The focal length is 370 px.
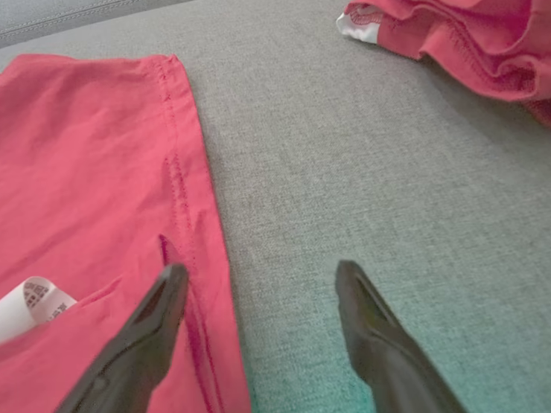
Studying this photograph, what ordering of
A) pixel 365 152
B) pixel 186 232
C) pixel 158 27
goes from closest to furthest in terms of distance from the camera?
pixel 186 232, pixel 365 152, pixel 158 27

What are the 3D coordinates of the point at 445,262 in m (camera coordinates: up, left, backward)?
(-0.020, -0.061, -0.132)

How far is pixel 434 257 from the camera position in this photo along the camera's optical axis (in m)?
0.134

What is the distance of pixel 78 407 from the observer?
0.195ft

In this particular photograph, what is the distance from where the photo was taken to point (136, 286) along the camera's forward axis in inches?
4.96

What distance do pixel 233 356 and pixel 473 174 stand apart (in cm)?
12.2

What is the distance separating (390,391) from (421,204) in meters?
0.095

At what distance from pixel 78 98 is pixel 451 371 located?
204 millimetres

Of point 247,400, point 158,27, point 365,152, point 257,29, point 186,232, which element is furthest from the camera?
point 158,27

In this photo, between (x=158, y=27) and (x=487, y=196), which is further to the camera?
(x=158, y=27)

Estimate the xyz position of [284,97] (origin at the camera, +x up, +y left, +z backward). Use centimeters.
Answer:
(5.7, -0.4, -20.1)

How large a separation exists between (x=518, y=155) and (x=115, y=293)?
0.174 meters

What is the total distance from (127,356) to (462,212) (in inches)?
5.12

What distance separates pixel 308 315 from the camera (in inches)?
4.80

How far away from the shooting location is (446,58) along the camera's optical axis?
0.171 m

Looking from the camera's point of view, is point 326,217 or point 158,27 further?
point 158,27

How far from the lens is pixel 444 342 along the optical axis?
0.115 meters

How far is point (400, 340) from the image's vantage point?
75 millimetres

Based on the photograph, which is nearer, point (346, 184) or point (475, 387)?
point (475, 387)

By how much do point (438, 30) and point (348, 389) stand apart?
0.162 m

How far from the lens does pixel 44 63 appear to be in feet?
0.615

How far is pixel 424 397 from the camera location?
0.063 metres

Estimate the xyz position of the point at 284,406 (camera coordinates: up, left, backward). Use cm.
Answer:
(-6.0, -0.3, -10.5)
